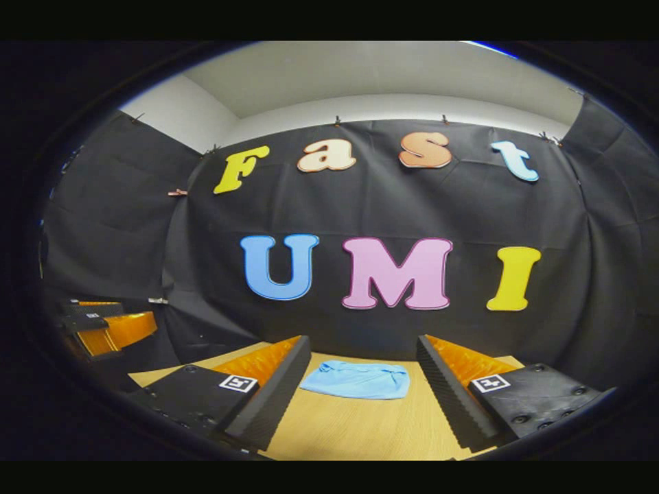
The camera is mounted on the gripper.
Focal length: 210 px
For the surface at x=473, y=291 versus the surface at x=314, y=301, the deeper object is the surface at x=314, y=301.
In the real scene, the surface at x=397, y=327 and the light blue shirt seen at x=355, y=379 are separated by 11 inches, point to point.
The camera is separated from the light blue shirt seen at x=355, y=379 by 23 inches.
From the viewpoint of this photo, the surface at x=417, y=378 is 23 inches away.
